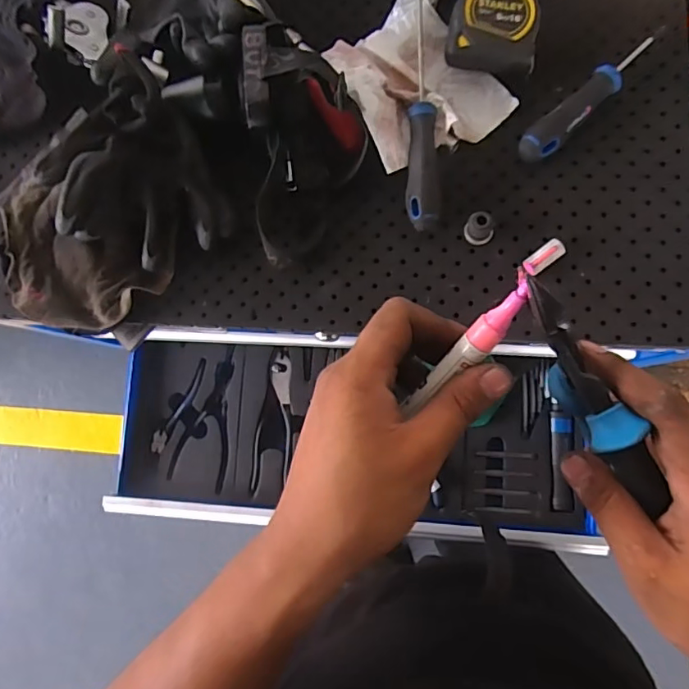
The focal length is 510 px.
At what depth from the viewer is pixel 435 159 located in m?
0.41

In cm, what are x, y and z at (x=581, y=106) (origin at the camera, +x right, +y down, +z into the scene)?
(18.6, -18.7, 40.0)

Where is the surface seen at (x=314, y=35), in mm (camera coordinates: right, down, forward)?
(-27, -281, 464)

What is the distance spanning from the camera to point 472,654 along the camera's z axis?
305mm

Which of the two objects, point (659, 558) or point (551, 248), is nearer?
point (659, 558)

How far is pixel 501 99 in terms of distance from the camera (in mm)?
431

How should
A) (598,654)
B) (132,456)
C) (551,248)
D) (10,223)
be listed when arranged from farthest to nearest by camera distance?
(132,456), (10,223), (551,248), (598,654)

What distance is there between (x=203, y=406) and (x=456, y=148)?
0.45m

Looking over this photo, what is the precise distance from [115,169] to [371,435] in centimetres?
31.1

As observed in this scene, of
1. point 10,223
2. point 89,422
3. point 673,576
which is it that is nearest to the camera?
point 673,576

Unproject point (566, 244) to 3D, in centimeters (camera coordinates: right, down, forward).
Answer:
(17.8, -8.0, 41.1)

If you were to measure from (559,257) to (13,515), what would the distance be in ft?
5.04

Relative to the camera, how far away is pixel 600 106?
0.42m

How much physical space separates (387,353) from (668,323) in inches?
11.13

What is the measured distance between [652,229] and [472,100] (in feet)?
0.59

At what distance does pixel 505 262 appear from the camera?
415 mm

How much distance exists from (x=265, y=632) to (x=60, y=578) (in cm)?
143.6

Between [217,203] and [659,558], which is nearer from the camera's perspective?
[659,558]

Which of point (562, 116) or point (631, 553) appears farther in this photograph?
point (562, 116)

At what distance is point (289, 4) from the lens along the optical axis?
1.528ft

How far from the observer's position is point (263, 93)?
386 mm

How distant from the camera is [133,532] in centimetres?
140.1

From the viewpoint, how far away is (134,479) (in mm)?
660
